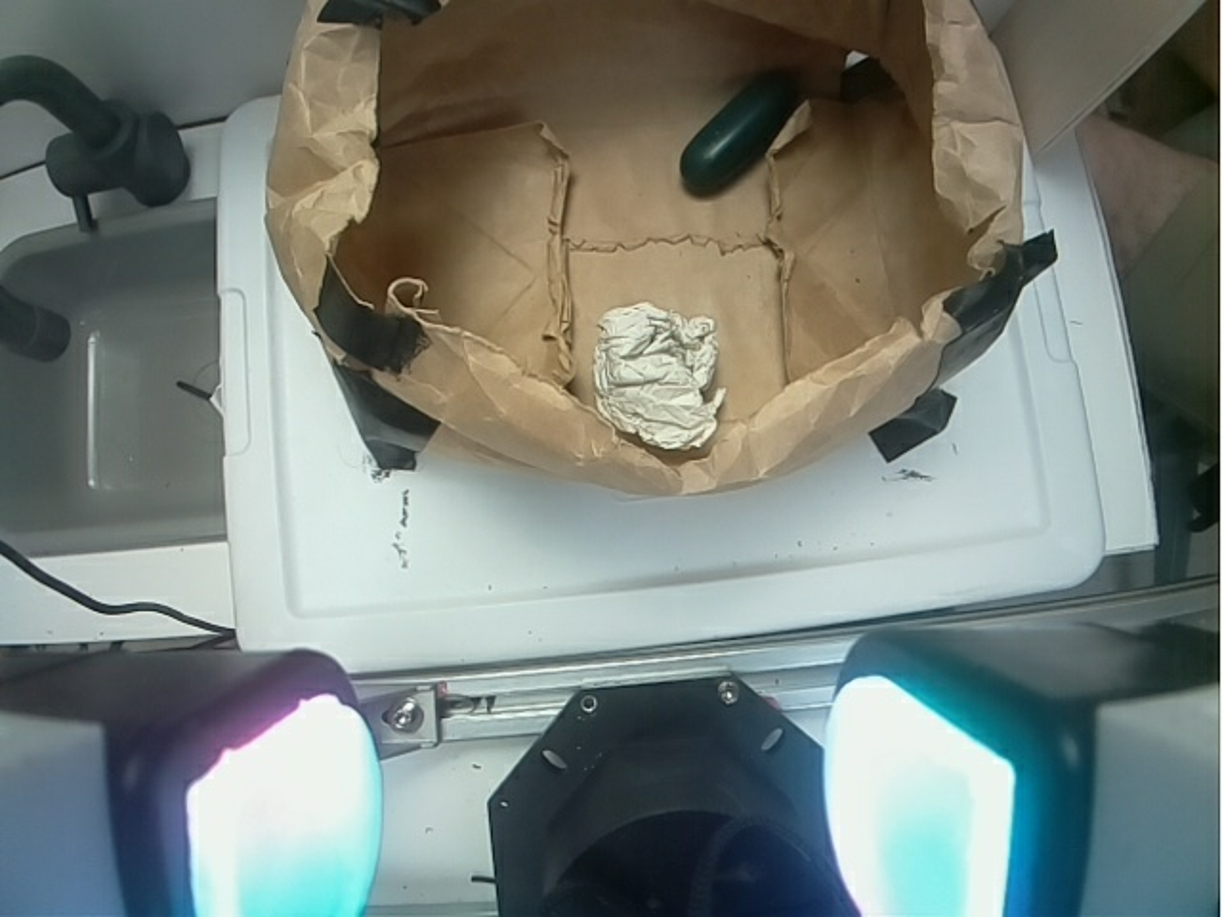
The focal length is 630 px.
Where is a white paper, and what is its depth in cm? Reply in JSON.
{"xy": [659, 377], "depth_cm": 25.7}
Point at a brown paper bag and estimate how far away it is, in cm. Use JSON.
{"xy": [316, 172], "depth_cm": 20.3}
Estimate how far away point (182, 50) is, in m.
0.284
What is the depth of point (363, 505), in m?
0.295
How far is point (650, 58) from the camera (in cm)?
29.4
